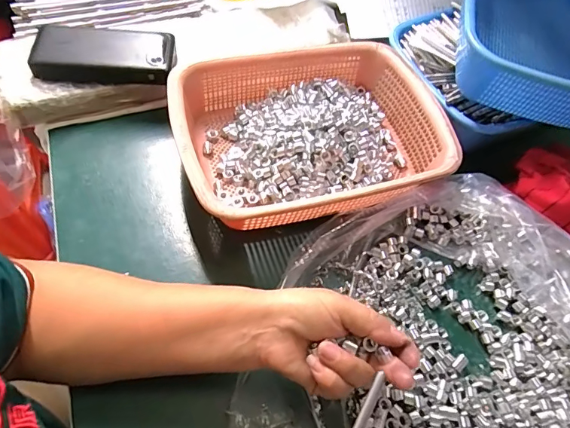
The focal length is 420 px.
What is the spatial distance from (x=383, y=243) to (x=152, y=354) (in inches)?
10.28

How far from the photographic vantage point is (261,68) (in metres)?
0.500

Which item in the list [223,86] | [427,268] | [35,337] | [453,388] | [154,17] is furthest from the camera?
[154,17]

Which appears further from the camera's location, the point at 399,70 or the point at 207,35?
the point at 207,35

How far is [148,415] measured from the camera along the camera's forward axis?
13.95 inches

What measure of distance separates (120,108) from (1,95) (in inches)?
4.75

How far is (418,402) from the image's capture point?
0.378 m

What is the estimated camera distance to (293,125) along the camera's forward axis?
477 mm

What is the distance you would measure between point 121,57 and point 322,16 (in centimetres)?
29.5

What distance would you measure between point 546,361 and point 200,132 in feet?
1.446

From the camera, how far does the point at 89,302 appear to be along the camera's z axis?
1.055 feet

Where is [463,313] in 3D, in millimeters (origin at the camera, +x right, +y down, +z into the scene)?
(183, 102, 427)

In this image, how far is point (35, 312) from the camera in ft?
1.023

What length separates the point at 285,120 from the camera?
0.485 meters

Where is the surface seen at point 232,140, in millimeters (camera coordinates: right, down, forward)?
(-63, -88, 501)

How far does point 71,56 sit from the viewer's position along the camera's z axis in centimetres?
47.0

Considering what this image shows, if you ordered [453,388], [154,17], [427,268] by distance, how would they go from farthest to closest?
[154,17]
[427,268]
[453,388]

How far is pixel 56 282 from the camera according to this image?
1.082 ft

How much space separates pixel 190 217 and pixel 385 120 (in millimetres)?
280

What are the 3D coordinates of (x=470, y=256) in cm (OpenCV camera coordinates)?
(20.5, 4.7, 46.0)

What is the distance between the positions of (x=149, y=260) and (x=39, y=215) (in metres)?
0.839

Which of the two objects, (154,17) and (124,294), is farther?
(154,17)

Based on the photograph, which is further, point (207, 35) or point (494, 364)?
point (207, 35)
